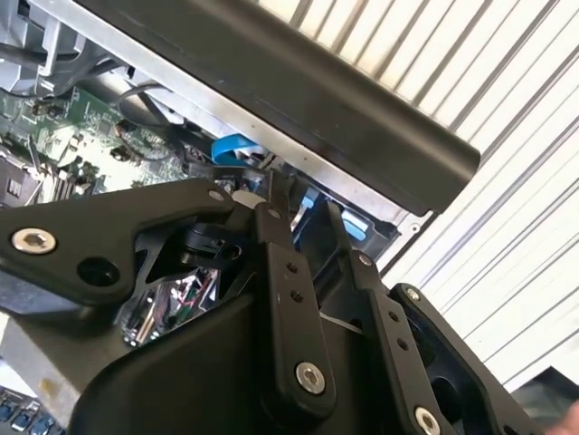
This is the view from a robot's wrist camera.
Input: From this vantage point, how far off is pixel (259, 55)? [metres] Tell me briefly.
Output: Pixel (259, 55) appears at a camera distance of 0.153 metres.
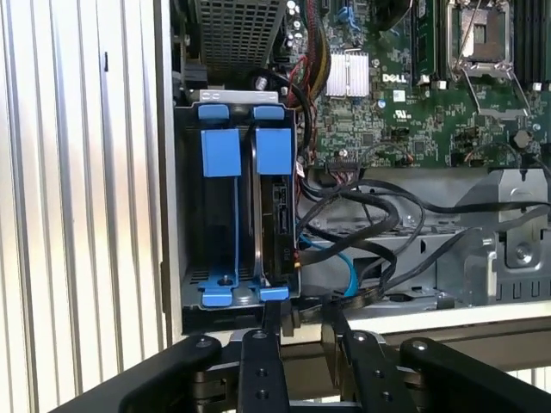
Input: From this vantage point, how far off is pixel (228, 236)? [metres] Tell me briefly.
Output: Pixel (228, 236) appears at a camera distance of 0.338 metres.
